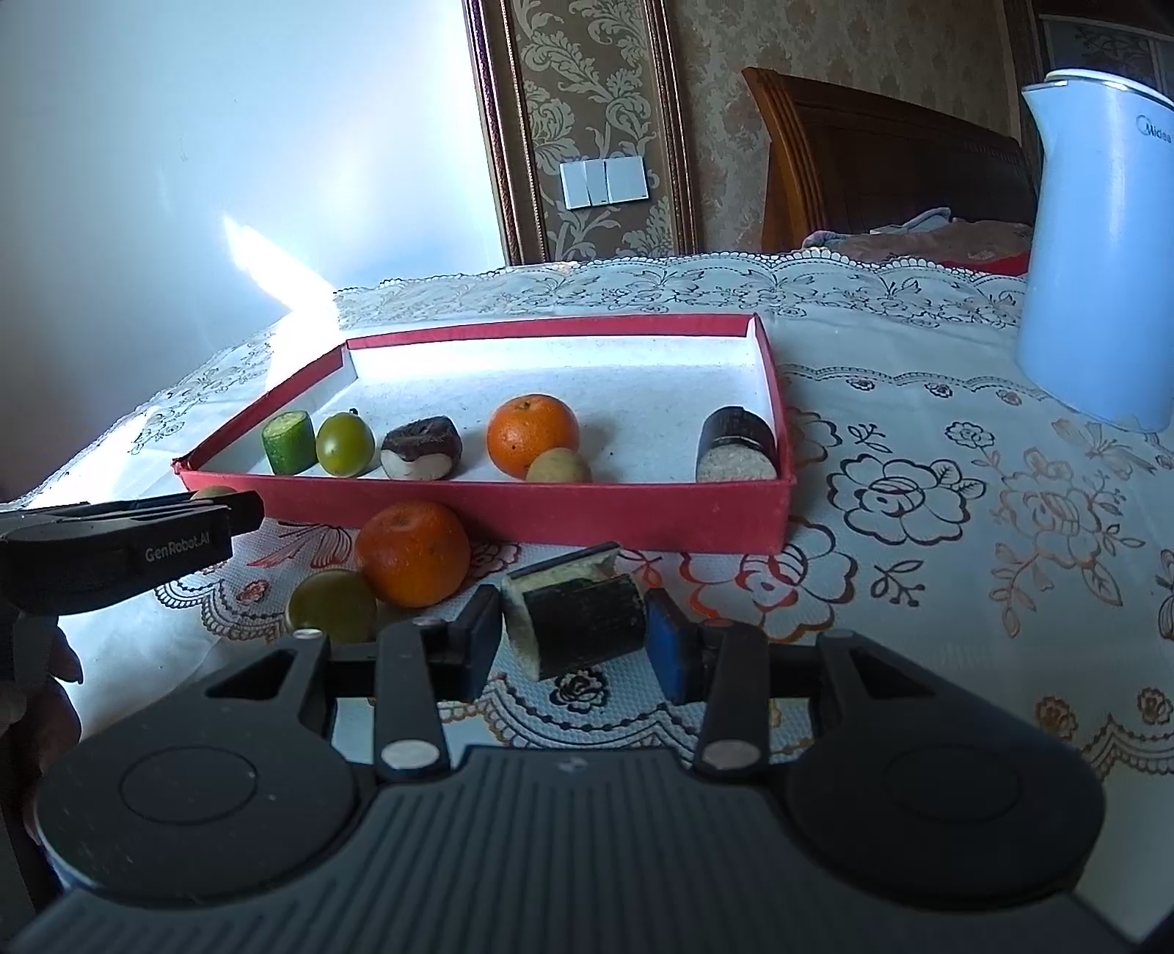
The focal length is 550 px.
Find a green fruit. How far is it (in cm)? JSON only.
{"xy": [332, 601], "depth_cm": 17.3}
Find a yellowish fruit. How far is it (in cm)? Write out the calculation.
Location: (556, 465)
Edge pixels: (530, 465), (588, 465)
Apparent size = 588 - 530 = 58 px
Actual size ≈ 2.3 cm
Distance = focal length · actual size / apparent size = 550 · 2.3 / 58 = 21.8 cm
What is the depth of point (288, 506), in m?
0.245
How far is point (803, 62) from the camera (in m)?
1.020
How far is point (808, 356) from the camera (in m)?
0.340
